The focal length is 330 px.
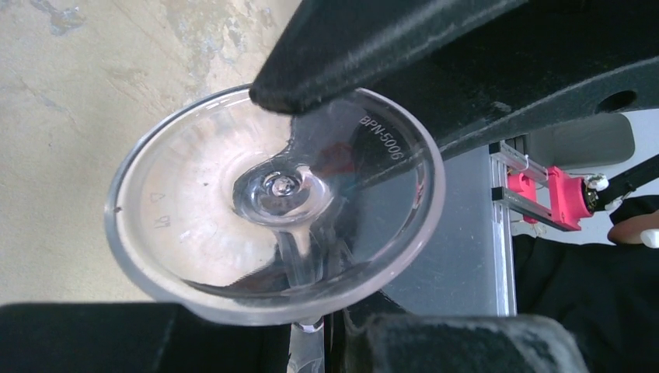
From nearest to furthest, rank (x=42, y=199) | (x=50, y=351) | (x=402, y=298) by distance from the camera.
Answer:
(x=50, y=351) → (x=42, y=199) → (x=402, y=298)

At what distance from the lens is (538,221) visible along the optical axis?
850 millimetres

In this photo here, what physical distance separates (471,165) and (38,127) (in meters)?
0.685

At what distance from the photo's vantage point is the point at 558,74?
0.249 ft

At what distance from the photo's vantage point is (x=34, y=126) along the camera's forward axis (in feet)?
0.906

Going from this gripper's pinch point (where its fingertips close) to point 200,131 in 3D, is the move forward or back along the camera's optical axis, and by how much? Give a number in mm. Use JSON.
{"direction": "back", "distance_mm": 34}

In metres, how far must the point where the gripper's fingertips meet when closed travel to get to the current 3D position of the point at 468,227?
0.577

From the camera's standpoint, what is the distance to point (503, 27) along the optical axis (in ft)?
0.241

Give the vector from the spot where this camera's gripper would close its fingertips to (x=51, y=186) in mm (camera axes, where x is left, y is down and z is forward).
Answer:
(229, -28, 128)

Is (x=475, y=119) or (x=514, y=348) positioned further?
(x=475, y=119)

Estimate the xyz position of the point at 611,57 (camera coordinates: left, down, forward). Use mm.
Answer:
(-62, -30, 74)

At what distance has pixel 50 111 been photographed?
284 millimetres

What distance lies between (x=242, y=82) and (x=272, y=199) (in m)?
0.334

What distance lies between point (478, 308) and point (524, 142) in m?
1.644

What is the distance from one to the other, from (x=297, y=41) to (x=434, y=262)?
55.6 cm

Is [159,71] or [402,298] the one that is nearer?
[159,71]

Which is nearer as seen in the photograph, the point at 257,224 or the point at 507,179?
the point at 257,224

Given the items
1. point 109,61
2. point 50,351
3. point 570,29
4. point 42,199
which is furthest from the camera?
point 109,61

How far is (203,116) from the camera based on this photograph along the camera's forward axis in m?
0.115

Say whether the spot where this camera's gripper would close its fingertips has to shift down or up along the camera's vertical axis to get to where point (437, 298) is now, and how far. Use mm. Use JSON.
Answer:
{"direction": "down", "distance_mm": 157}

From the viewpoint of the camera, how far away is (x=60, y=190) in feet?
0.915

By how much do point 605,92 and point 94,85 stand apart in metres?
0.377

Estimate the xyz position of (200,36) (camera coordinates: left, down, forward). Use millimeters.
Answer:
(156, -177, 384)

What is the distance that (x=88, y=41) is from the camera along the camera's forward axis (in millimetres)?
312

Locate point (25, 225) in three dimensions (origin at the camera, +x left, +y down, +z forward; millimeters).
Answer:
(245, 28, 261)

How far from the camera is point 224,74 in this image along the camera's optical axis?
395mm
